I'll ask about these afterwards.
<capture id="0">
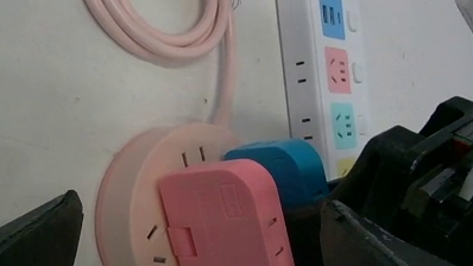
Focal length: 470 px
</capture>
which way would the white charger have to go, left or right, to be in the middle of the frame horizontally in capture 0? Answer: left
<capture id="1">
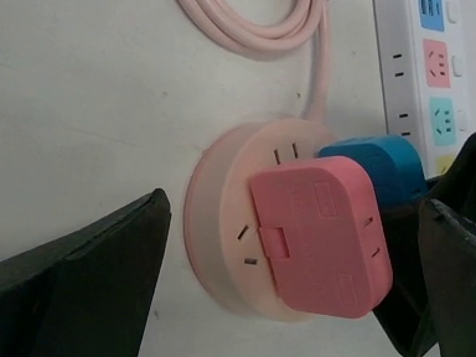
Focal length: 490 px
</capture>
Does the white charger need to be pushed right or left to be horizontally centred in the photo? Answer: left
